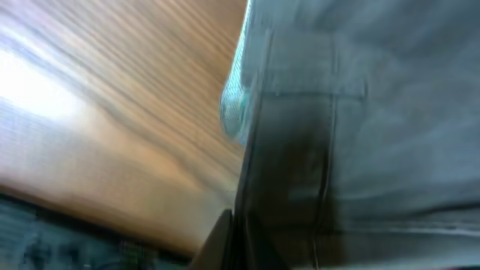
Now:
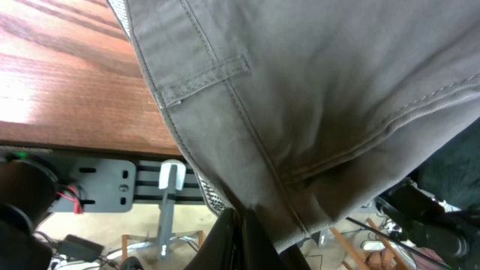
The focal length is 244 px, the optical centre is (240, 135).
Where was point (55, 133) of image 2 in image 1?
[162, 233]
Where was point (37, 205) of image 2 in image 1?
moved
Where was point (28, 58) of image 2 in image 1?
[183, 184]
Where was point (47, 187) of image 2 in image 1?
moved
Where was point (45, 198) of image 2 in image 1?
moved
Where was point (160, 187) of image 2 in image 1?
out of view
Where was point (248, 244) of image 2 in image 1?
on the gripper
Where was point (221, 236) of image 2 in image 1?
on the gripper
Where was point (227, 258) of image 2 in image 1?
on the gripper
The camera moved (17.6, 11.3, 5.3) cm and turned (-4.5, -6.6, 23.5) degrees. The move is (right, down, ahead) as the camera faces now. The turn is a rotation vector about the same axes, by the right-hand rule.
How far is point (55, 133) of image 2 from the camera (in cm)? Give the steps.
Match in image 1: (162, 233)
Lens distortion: small
With the camera's turn undone = (162, 233) rotated by (4.5, 6.6, -23.5) degrees = (232, 226)
Shift in x = 232 − 55 = 177 px
Pixels from centre = 232 − 240 = -8 px
Depth = (focal length × move right − pixels from centre × move ahead) / shift = (244 × 17.6 − (-8) × 5.3) / 177 = (4294.4 − (-42.4)) / 177 = 4336.8 / 177 = 24.5 cm
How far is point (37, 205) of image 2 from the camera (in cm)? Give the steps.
Match in image 1: it moved, so can't triangulate
Depth ≈ 18.5 cm
